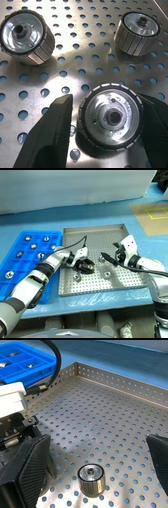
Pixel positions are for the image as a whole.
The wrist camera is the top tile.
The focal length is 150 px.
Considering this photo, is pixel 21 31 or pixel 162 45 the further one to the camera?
pixel 162 45

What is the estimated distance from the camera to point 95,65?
0.136 metres

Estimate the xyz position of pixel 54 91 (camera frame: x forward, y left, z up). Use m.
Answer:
(0.119, 0.022, -0.006)

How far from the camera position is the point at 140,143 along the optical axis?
0.100 m

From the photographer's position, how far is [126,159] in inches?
3.73

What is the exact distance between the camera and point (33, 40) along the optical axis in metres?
0.114

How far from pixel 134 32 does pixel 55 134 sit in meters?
0.106

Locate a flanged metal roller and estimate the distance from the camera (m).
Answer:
(113,115), 0.091 m

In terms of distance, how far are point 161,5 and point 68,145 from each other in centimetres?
20.2

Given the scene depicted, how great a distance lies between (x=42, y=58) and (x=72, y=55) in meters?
0.028

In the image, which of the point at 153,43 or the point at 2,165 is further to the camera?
the point at 153,43

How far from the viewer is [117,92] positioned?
0.316ft

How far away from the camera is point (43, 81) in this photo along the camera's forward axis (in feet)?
0.405

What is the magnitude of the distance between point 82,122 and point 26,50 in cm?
6.7

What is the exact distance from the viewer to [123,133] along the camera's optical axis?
0.092 m

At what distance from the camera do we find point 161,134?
2.65 inches

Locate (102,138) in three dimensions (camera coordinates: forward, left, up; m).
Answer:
(0.090, -0.011, -0.033)

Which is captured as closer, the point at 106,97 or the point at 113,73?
the point at 106,97
